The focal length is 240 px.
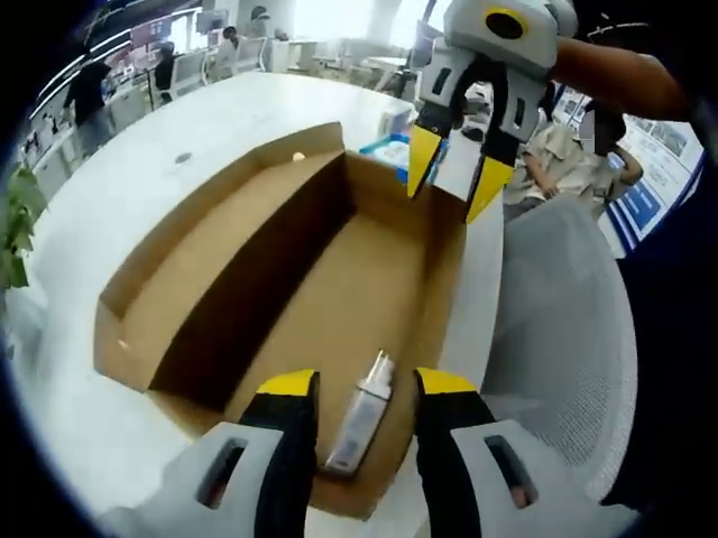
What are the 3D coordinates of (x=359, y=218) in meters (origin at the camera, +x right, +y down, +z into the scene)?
(-0.011, -0.065, 0.309)

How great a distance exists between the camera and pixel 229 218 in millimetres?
209

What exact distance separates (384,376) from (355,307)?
8.0cm

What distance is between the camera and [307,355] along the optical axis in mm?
202

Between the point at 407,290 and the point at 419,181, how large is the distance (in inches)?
5.76

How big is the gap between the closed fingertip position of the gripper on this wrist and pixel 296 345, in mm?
105

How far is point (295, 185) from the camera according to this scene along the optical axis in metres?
0.204

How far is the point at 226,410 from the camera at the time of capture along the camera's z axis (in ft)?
0.500

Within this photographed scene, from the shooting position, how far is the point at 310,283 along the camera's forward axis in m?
0.243

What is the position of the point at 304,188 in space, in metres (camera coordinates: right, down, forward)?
(-0.059, -0.073, 0.206)

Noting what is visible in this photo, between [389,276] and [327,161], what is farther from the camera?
[389,276]

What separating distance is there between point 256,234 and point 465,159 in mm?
525

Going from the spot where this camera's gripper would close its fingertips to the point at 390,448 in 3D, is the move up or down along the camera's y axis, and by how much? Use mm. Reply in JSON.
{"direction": "down", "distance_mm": 71}

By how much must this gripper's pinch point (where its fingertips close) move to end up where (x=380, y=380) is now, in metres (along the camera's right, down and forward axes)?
(0.013, 0.043, 0.054)

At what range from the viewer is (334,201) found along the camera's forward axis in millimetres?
280

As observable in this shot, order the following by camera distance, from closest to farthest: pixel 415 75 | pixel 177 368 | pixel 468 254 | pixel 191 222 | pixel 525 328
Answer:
pixel 177 368 → pixel 191 222 → pixel 525 328 → pixel 468 254 → pixel 415 75

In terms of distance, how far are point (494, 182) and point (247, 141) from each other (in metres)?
0.448

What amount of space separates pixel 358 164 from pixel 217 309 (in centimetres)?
20.6

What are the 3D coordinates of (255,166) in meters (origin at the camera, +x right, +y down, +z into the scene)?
(-0.168, -0.150, 0.302)

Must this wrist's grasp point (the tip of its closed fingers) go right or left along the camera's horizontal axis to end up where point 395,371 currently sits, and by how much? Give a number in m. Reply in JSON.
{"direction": "right", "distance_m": 0.028}

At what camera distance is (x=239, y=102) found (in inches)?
19.62

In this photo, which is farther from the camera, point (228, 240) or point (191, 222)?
point (191, 222)

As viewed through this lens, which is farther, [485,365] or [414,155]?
[485,365]

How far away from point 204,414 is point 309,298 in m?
0.151

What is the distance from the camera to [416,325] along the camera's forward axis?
230 millimetres

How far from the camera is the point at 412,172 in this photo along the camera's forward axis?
0.142 m

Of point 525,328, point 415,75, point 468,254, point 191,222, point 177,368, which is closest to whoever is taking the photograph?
point 177,368
